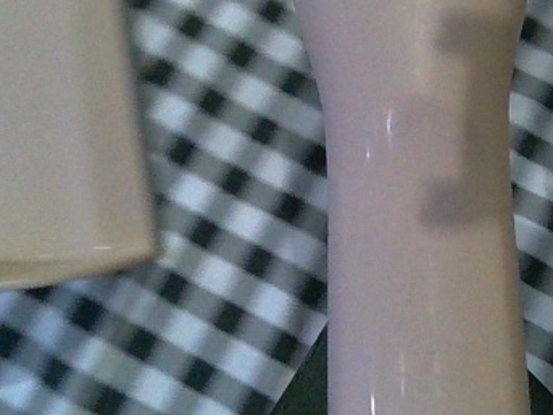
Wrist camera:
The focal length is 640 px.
**which one is more distant the spot at column 66, row 25 or the spot at column 366, row 157**
the spot at column 66, row 25

**which one is more distant the spot at column 107, row 406 or the spot at column 411, row 196**
the spot at column 107, row 406

**I'd like the distance from the camera to the spot at column 179, row 388. No need to be exact.**
0.21 m

